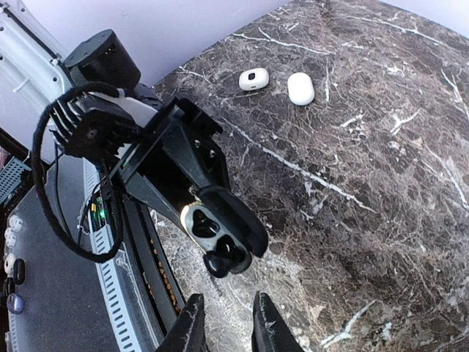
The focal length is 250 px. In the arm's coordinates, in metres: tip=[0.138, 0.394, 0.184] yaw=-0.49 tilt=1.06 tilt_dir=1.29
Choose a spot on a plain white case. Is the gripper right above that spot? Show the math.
Plain white case: at (298, 83)
Spot straight below the gripper: (287, 312)
Gap right in the picture ~ 0.062 m
Gap up in the picture ~ 0.307 m
Picture right, in the arm's axes = (cos(yaw), sin(yaw)) = (cos(-0.49), sin(-0.49)) = (0.882, -0.471)
Picture up, in the arm's axes = (-sin(yaw), cos(yaw)) = (0.471, 0.882)
Move = gap right * picture right + gap up * picture up = 0.062 * (0.882, -0.471) + 0.307 * (0.471, 0.882) = (0.199, 0.242) m
New position = tip + move = (0.138, 0.394) + (0.199, 0.242) = (0.337, 0.636) m
Length of the move = sqrt(0.199**2 + 0.242**2) = 0.313 m
Lined up (within 0.02 m)? 0.313 >= 0.02, so no
